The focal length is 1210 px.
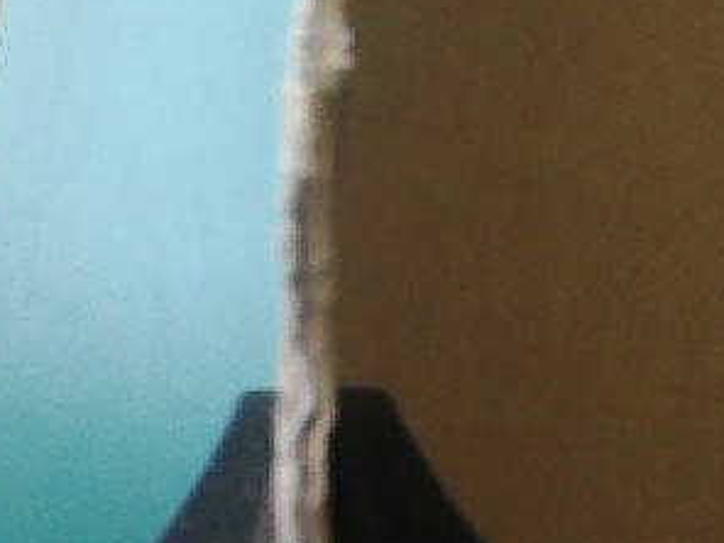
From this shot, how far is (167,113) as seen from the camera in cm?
46.7

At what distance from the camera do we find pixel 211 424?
438 mm

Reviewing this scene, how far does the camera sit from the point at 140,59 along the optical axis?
0.48 metres

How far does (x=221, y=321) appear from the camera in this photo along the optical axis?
439 millimetres

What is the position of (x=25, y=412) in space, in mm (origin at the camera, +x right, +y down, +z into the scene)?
(-138, 58, 501)

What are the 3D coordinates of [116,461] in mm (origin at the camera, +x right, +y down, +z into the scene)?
(-94, 72, 466)

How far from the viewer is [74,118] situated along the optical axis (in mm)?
501

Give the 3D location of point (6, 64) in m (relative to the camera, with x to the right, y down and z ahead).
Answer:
(-0.160, -0.093, 0.533)

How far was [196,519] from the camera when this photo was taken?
0.09 m

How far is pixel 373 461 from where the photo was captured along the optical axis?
102 millimetres

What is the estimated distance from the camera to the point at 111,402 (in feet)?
1.55

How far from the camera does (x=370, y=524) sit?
9.2 centimetres
